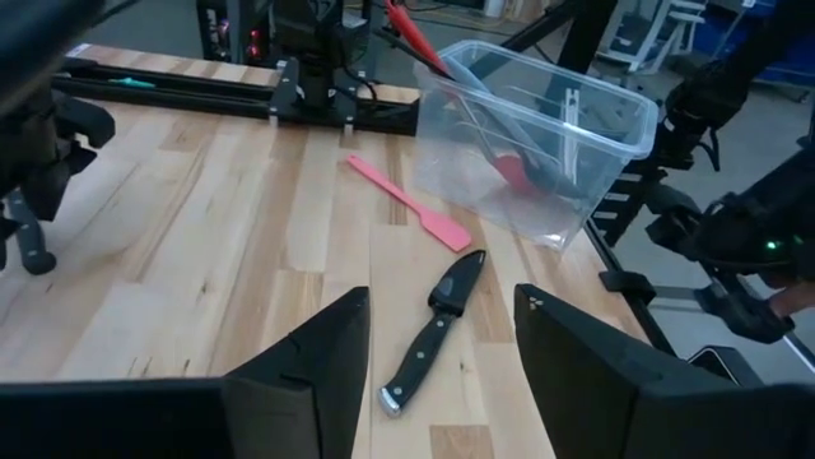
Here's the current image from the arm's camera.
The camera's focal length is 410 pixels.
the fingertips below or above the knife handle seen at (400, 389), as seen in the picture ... above
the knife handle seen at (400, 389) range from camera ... 31.0cm
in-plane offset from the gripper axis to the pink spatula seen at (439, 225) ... right by 2.3cm, down by 9.9cm
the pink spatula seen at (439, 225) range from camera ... 48.0cm
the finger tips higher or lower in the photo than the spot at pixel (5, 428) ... higher
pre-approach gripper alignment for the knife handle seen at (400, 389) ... left by 1.8cm, down by 16.1cm
